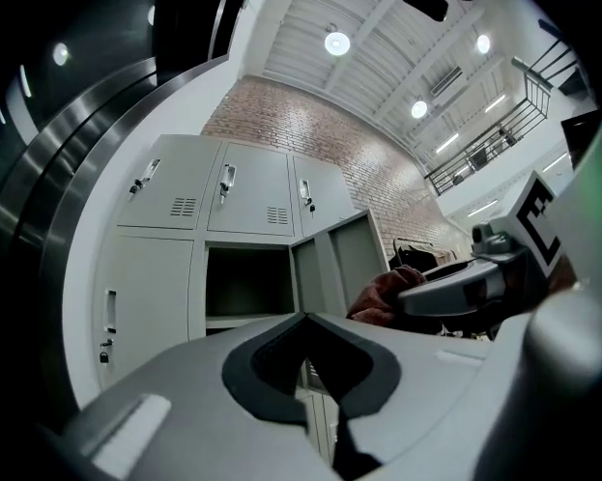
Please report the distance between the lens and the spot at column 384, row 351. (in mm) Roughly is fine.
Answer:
45 millimeters
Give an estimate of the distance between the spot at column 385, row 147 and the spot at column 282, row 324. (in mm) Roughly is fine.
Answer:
3865 millimeters
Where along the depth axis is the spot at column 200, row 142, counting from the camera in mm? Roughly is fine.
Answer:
451 millimeters
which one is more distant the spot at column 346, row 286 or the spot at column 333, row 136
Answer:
the spot at column 333, row 136
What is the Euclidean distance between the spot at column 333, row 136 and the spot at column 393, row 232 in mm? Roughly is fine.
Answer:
1535 millimeters
